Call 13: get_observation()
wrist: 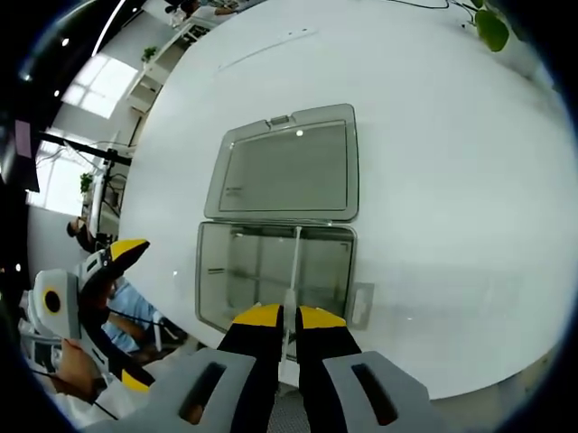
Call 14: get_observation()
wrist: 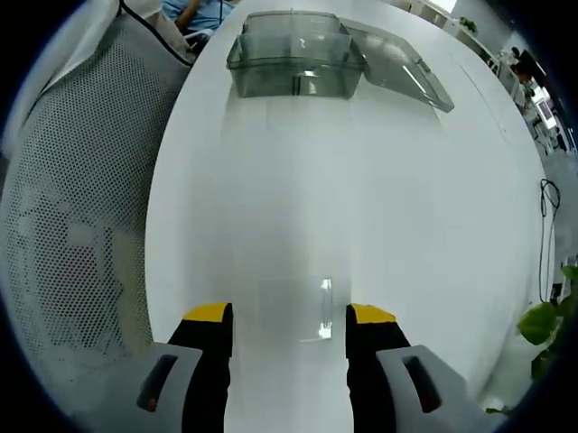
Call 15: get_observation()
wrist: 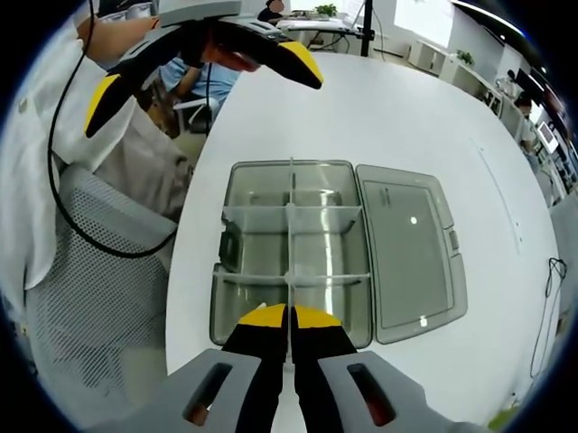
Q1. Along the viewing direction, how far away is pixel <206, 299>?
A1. 16.5cm

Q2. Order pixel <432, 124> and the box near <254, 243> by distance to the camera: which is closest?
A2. the box near <254, 243>

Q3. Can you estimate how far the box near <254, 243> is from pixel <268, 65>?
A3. 16.3cm

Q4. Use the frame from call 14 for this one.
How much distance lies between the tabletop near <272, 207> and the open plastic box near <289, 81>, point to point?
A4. 11.0cm

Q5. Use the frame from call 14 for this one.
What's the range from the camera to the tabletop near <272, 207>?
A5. 13.5cm

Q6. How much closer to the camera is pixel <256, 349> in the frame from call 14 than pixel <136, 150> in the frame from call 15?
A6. 6.4cm

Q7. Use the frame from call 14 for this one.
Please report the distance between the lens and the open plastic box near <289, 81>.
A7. 13.1cm

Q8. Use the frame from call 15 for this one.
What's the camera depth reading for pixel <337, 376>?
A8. 4.5cm

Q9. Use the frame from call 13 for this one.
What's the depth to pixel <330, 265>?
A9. 17.1cm

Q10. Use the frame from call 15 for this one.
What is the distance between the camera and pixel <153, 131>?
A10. 22.3cm

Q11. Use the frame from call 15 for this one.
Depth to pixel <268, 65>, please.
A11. 11.2cm

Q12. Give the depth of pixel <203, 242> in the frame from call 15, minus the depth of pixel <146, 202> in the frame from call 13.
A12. -18.8cm

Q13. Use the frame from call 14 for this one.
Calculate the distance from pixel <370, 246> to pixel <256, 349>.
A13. 11.4cm

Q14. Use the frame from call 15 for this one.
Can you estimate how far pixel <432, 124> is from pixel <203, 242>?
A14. 45.2cm

